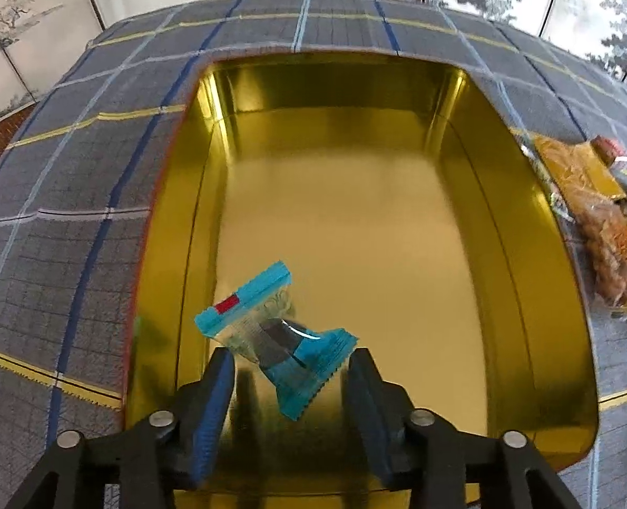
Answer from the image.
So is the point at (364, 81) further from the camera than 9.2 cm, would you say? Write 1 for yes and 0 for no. 1
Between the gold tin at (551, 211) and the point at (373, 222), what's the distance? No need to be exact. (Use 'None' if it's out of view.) roughly 10 cm
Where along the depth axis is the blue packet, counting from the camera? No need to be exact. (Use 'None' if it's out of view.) roughly 12 cm
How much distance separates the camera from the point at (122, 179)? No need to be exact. roughly 19 cm
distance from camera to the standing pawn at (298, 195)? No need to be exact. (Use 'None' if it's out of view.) None
